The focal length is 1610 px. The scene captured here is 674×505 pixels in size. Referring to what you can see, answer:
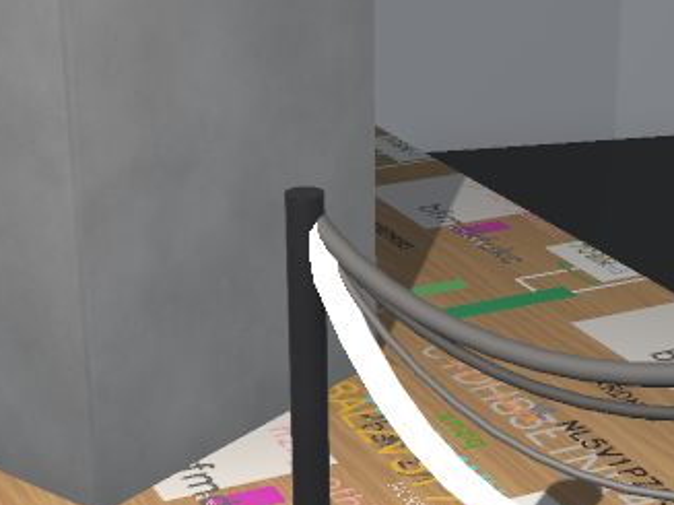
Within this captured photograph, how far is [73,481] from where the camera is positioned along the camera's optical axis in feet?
2.603

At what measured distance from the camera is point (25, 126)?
2.424ft

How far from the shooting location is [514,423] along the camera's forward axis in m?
0.875

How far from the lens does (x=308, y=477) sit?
0.527 metres

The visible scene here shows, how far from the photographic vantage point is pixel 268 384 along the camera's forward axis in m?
0.873

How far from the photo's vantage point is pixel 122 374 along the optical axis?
0.778 metres

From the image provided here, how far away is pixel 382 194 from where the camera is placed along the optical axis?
1.246m

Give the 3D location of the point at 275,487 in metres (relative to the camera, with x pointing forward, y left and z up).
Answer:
(0.811, 0.031, -0.118)

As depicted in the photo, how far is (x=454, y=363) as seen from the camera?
0.949 metres

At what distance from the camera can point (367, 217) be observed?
0.915 meters
